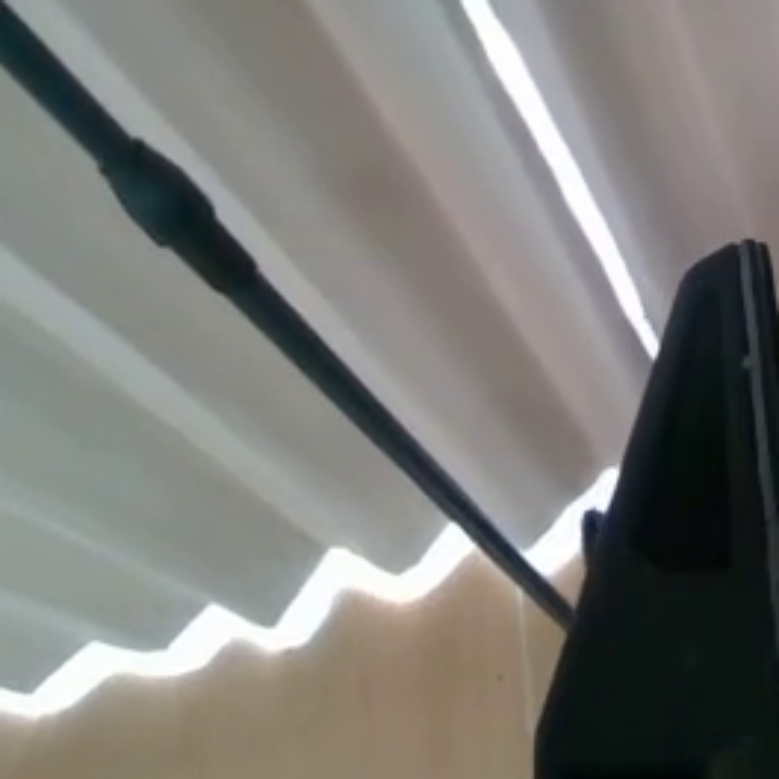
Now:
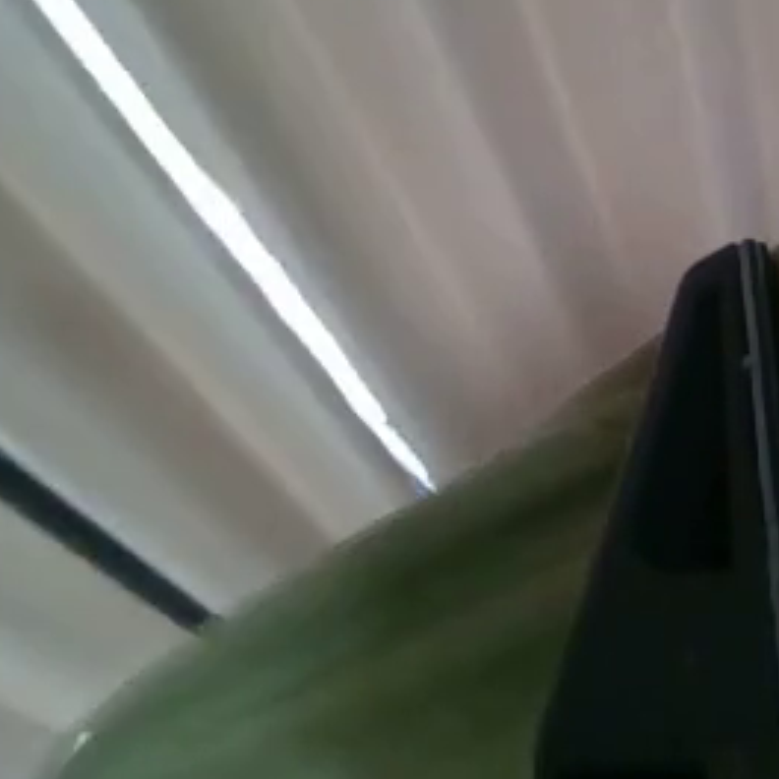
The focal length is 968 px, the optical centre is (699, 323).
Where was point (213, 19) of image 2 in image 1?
out of view
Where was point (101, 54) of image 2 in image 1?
out of view
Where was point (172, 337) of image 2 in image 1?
[467, 218]
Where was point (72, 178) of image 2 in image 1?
[399, 51]
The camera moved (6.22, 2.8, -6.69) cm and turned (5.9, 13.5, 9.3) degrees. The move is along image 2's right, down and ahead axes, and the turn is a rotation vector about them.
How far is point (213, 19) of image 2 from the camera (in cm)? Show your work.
Match in image 1: out of view, so can't triangulate
Depth ≈ 63.7 cm
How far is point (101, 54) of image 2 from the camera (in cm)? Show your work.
Match in image 1: out of view, so can't triangulate
Depth ≈ 58.6 cm
